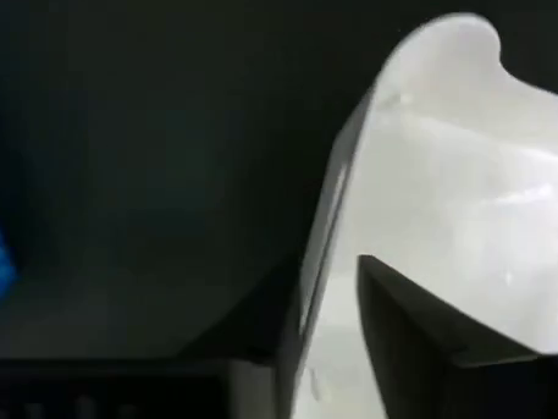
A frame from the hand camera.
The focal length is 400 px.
From where the picture was taken, the point at column 152, row 144 is about 172 millimeters away.
The distance between the lens and the point at column 520, row 112 is 163 millimeters.
The depth of the point at column 510, row 296 is 179 millimeters.
Measured from the camera, the point at column 103, row 295 is 176 millimeters away.
